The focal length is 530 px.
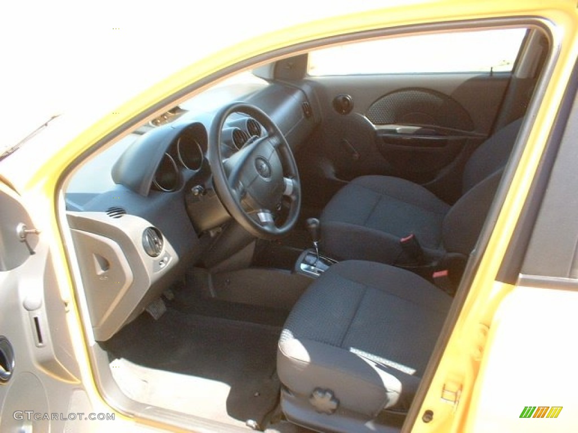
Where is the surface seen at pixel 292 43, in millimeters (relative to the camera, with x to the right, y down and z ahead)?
(8, -363, 1120)

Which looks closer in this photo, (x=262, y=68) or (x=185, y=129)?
(x=185, y=129)

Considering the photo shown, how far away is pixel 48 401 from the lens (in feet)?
4.67

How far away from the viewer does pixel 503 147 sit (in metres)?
2.29

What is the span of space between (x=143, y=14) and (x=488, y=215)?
1597 millimetres

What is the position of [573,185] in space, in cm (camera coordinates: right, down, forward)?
(51, -6, 96)

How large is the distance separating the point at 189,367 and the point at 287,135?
1.35 metres

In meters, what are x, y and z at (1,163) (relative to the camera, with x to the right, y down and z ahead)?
(-0.69, -0.13, 1.29)

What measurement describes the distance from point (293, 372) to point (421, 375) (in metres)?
0.36

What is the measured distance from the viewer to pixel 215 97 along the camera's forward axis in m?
2.91

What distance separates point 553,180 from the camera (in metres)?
0.97

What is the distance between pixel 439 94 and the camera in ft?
9.91

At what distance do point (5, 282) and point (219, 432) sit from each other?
688 millimetres

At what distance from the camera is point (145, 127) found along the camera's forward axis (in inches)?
85.7

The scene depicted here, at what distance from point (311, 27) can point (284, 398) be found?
1.05 metres

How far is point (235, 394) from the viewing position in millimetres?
1927

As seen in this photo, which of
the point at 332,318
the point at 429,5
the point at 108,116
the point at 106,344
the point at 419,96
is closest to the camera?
the point at 429,5

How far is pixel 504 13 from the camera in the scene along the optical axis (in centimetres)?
99

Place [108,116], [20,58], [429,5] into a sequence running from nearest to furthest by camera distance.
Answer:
[429,5] < [108,116] < [20,58]

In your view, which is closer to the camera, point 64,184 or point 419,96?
point 64,184

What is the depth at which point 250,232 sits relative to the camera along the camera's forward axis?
181 centimetres

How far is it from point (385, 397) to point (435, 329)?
345mm

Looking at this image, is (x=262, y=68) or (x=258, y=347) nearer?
(x=258, y=347)
